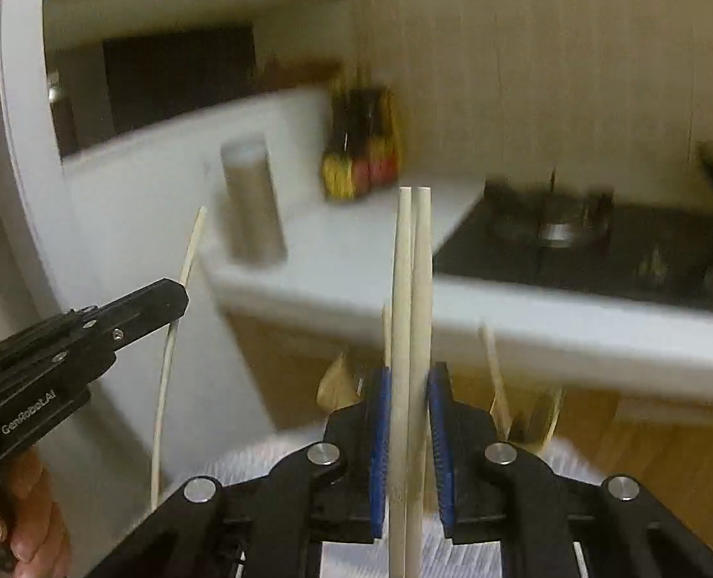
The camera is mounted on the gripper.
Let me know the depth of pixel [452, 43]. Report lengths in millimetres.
762 millimeters
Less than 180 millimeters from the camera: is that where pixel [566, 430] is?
no
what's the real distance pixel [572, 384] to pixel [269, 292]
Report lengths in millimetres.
401 millimeters
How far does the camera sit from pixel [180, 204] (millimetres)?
550 millimeters
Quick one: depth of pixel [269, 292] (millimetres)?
546 millimeters
